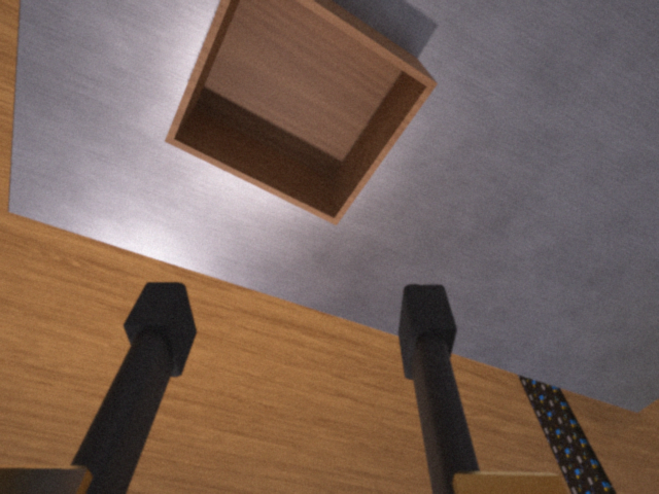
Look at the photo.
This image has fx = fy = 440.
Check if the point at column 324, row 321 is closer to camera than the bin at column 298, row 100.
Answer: nope
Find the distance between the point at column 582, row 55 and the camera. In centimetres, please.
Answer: 32.3 cm
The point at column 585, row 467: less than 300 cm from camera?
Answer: yep
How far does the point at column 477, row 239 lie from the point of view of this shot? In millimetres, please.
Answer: 418 mm
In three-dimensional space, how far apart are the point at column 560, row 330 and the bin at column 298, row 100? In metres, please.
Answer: 0.387 m
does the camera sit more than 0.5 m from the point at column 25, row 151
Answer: nope
